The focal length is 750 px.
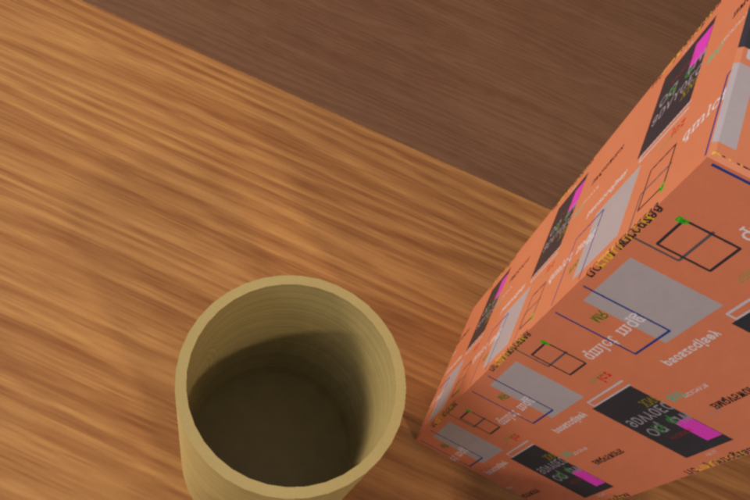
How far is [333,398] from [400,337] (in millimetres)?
45

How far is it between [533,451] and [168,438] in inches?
5.33

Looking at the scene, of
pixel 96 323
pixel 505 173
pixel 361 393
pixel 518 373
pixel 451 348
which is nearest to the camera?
pixel 518 373

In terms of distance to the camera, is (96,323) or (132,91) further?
(132,91)

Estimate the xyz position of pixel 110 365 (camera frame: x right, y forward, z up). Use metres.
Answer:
(-0.103, 0.291, -0.045)

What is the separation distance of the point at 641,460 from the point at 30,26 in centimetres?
32.7

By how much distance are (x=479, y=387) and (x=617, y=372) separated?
5.3cm

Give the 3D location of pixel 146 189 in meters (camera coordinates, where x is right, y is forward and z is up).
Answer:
(-0.101, 0.330, 0.027)

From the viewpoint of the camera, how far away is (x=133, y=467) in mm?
276

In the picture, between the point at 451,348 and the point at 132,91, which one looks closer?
the point at 451,348

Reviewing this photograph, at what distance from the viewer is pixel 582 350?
0.637 ft

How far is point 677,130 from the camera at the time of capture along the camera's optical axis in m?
0.155

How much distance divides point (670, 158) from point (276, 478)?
193 millimetres

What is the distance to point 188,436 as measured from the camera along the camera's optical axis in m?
0.199

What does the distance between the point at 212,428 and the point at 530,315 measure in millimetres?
140

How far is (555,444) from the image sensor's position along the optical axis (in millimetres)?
247

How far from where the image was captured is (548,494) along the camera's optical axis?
0.934 feet

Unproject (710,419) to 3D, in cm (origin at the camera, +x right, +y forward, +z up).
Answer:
(8.7, 19.4, -4.4)

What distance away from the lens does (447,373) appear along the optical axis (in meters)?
0.310

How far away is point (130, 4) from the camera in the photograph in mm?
1283

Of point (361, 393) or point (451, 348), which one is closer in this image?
point (361, 393)

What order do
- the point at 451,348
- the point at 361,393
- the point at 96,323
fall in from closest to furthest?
the point at 361,393 < the point at 96,323 < the point at 451,348

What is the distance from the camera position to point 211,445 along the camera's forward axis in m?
0.281
